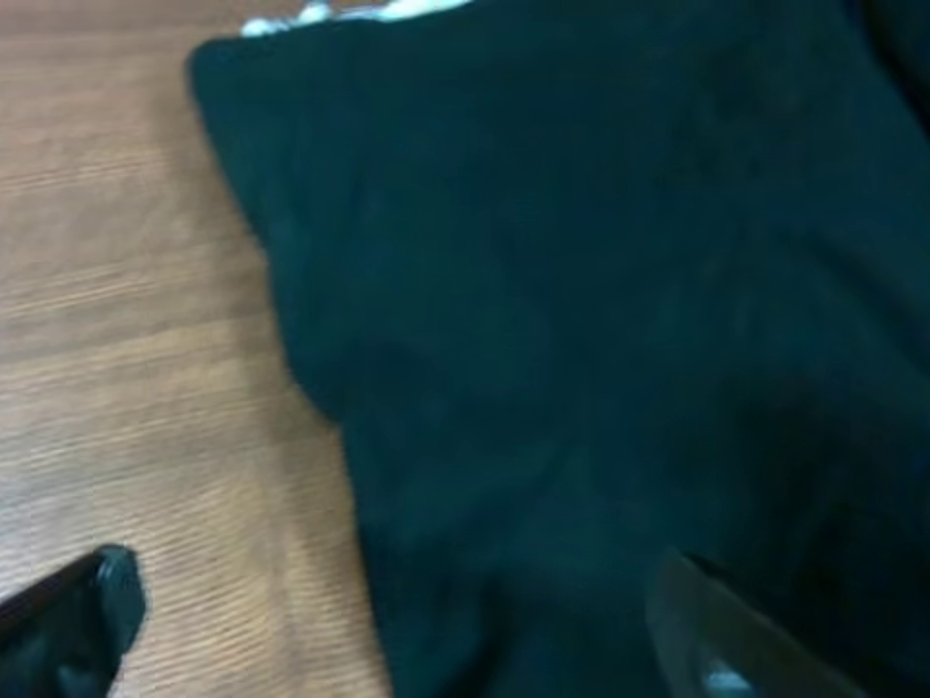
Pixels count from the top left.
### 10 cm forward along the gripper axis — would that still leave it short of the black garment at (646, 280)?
Yes.

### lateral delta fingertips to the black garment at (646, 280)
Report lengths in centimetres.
8.0 cm right.

